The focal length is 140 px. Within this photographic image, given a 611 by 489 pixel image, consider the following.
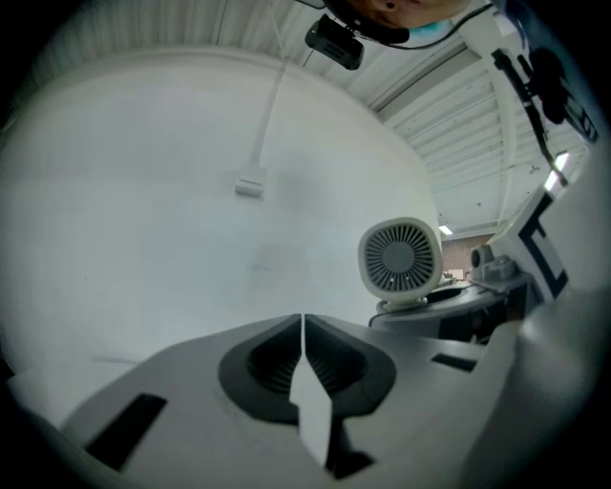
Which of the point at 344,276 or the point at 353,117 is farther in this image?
the point at 353,117

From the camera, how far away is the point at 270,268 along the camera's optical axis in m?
0.415

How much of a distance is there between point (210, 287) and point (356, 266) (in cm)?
52.5

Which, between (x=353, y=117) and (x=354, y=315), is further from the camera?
(x=353, y=117)

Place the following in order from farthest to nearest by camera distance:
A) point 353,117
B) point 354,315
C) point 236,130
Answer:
point 353,117 > point 354,315 > point 236,130

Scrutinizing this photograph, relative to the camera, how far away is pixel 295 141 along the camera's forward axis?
517 millimetres

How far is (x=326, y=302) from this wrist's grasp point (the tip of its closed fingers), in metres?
0.413

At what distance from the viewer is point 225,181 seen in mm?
380

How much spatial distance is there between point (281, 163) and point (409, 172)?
1.272 meters

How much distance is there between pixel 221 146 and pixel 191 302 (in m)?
0.480

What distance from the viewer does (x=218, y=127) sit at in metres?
0.375

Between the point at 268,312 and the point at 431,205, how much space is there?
1.936m

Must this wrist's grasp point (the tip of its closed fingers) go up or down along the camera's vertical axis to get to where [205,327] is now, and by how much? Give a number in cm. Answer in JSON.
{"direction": "down", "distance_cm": 16.5}

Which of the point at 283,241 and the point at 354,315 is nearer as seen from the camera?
the point at 283,241

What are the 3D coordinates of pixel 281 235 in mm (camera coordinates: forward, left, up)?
(443, 78, 30)

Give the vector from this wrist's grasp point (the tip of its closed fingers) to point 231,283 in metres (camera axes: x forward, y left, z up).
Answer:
(0.249, 0.210, -0.050)

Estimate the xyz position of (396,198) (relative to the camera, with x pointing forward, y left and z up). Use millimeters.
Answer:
(854, -611, 317)

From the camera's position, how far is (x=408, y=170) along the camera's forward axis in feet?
3.568

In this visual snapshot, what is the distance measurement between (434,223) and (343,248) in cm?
149.8

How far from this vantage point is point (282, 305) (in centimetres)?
41.4

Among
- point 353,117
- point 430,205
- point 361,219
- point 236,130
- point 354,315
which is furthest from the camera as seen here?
point 430,205

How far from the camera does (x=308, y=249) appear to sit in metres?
0.483

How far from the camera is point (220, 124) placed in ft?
1.240

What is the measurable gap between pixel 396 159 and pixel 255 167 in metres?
1.193

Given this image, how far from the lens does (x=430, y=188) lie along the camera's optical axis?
141.4cm

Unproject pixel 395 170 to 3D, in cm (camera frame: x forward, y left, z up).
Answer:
(92.8, -68.7, 57.4)

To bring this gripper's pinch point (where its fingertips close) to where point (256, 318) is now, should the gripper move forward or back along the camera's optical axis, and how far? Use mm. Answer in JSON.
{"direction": "forward", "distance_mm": 263}
